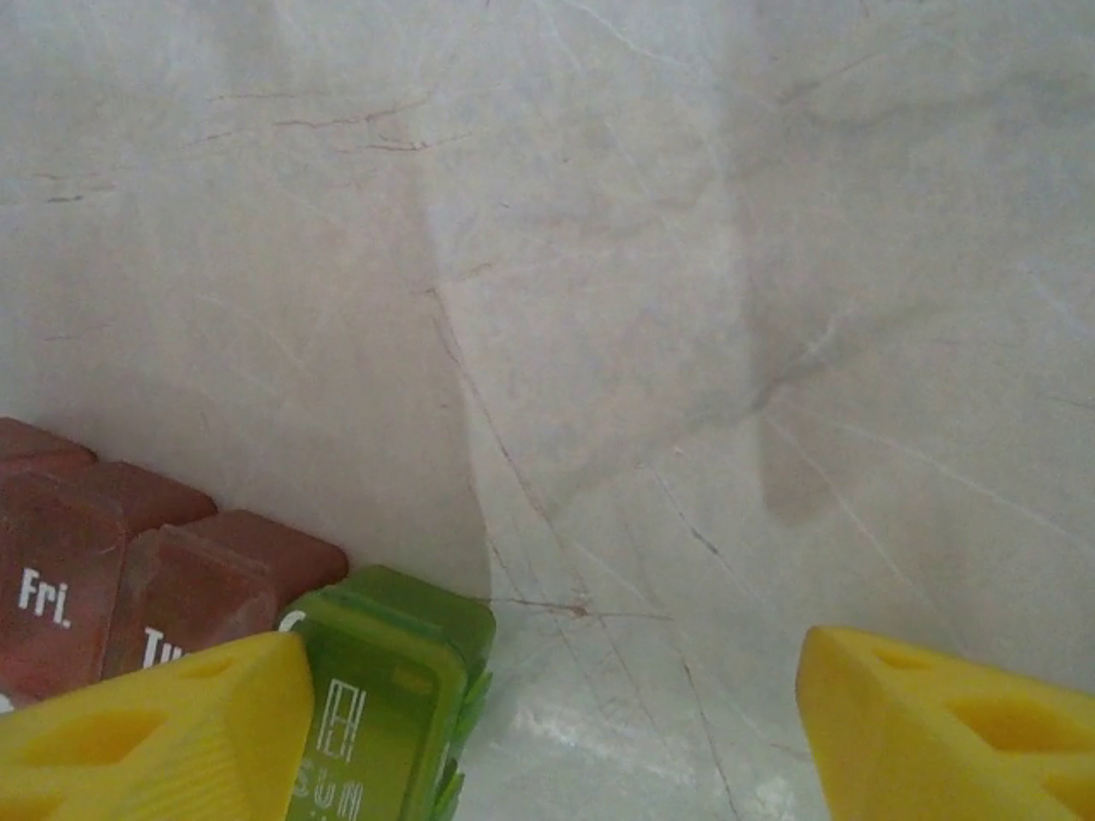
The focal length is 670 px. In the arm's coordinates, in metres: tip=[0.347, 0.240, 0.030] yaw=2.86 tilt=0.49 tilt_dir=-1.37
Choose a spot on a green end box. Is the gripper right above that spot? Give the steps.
Green end box: pixel (397, 645)
Spot straight below the gripper: (575, 624)
Offset right in the picture ≈ -0.020 m
Offset up in the picture ≈ 0.004 m
Picture right, in the arm's axes = (cos(yaw), sin(yaw)) = (cos(2.86), sin(2.86)) = (-0.961, 0.278)
Picture up, in the arm's axes = (-sin(yaw), cos(yaw)) = (-0.278, -0.961)
Move = offset right × picture right + offset up × picture up = -0.020 × (-0.961, 0.278) + 0.004 × (-0.278, -0.961) = (0.018, -0.009) m
Goal = tip + move = (0.347, 0.240) + (0.018, -0.009) = (0.365, 0.231) m
Distance to move = √(0.018² + (-0.009)²) = 0.02012 m
Lined up (within 0.02 m)? 0.02012 ≥ 0.02, so no
